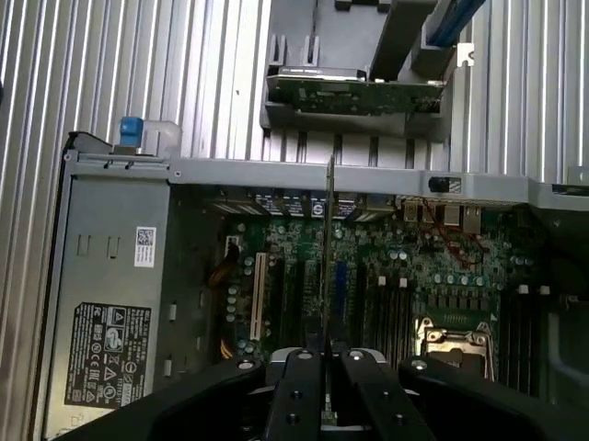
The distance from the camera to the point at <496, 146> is 38.8 cm.
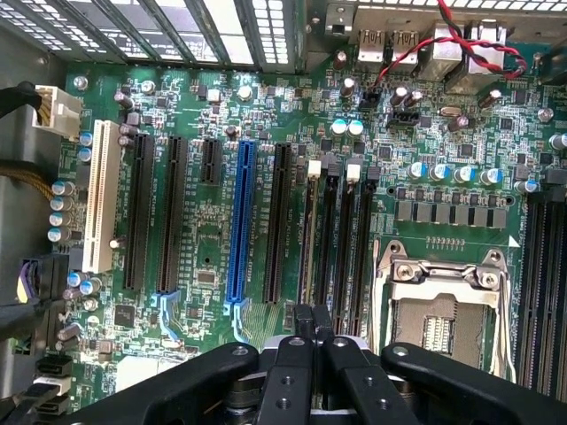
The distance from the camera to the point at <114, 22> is 16.2 cm.
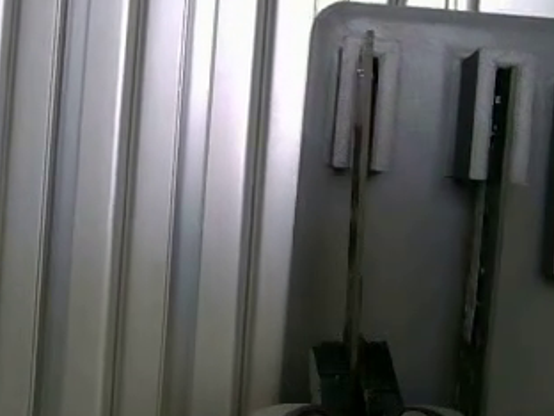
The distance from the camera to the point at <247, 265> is 21.8 cm.
